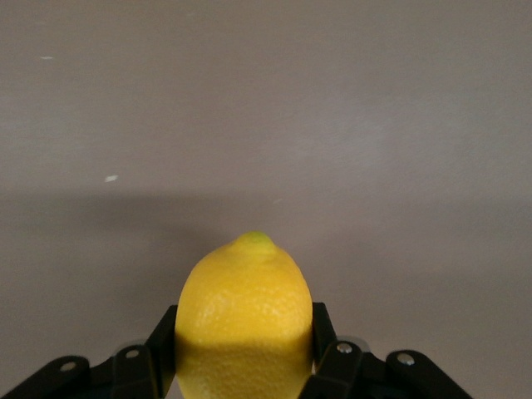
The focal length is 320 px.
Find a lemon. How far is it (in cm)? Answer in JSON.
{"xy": [244, 317], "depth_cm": 12.2}
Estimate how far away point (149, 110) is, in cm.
24.3
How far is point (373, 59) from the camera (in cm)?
24.6
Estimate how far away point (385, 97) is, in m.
0.249
